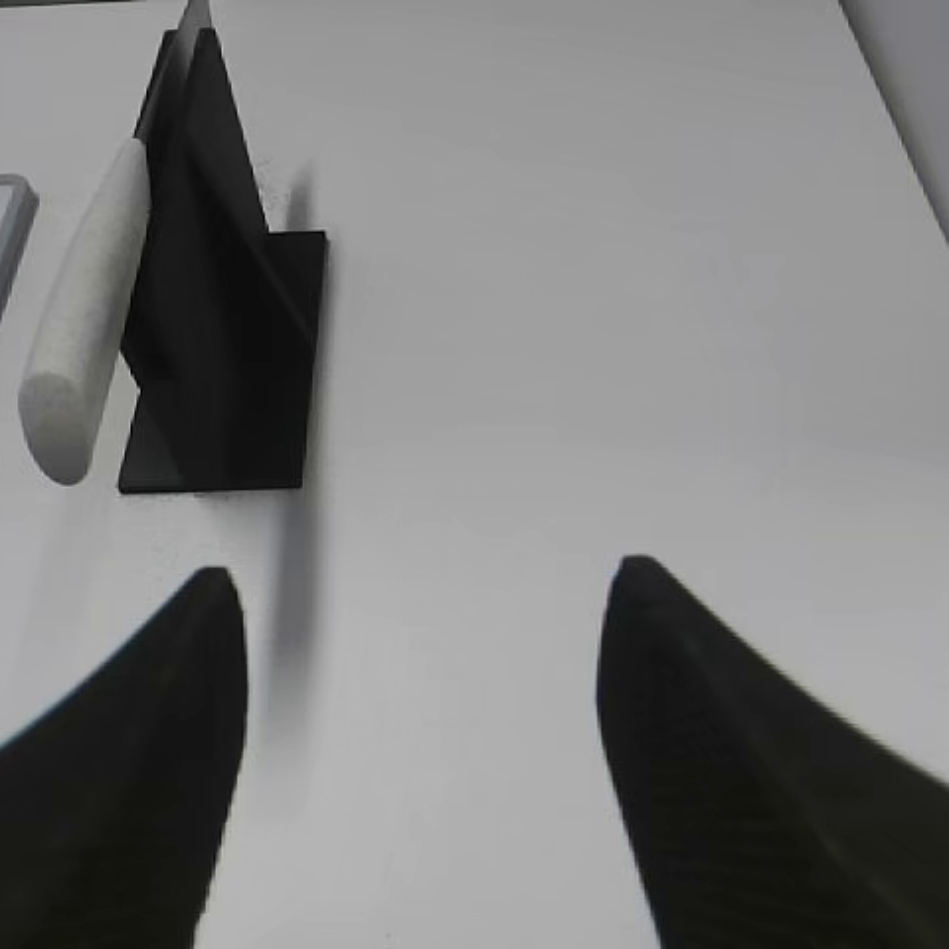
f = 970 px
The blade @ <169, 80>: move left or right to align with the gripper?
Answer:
Right.
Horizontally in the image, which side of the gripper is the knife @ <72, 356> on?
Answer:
Left.
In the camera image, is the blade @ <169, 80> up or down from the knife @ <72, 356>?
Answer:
Up.
